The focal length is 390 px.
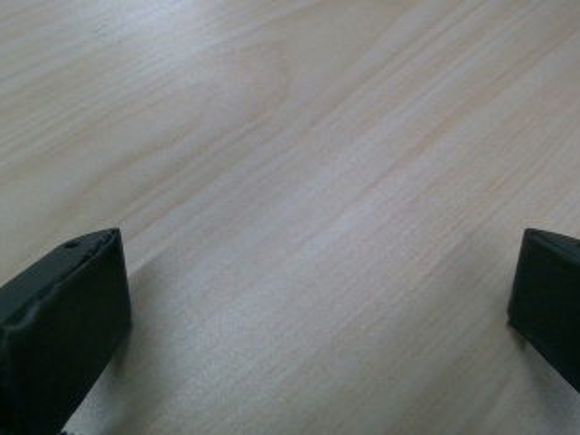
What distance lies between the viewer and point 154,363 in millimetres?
95

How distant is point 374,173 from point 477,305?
46 millimetres

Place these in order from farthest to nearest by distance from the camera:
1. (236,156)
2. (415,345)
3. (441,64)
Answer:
(441,64) → (236,156) → (415,345)

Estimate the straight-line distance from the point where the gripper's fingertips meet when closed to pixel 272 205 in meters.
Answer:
0.016

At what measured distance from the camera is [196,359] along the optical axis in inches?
3.75

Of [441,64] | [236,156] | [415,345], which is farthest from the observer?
[441,64]

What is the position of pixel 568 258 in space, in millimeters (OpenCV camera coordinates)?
(49, 7, 70)

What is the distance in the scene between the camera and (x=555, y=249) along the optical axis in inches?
2.90

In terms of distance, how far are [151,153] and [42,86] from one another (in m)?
0.050

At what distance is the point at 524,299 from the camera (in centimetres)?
8.2

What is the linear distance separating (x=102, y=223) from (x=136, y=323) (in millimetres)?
31

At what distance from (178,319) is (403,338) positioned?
5.7 cm

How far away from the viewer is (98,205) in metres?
0.113

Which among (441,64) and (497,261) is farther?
(441,64)

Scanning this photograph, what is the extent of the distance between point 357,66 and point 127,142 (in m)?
0.083

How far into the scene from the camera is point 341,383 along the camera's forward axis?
0.309 feet

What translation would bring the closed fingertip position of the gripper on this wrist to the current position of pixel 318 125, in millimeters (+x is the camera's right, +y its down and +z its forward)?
(3, -37, 14)

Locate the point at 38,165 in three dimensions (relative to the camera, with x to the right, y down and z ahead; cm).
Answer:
(-7.7, -1.6, 11.8)

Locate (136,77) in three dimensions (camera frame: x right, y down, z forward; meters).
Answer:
(-0.053, -0.049, 0.135)

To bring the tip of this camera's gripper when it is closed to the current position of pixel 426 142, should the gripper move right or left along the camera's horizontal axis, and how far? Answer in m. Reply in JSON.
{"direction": "right", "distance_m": 0.037}

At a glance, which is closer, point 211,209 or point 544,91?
point 211,209

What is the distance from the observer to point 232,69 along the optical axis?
138 mm

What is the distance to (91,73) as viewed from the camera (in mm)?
135

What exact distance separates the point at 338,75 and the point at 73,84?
9.2 cm

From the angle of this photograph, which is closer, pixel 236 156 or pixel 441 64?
pixel 236 156

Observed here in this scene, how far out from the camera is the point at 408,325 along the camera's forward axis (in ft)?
0.331

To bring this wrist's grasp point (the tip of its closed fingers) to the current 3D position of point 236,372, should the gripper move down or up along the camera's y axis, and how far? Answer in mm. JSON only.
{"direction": "down", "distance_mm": 30}
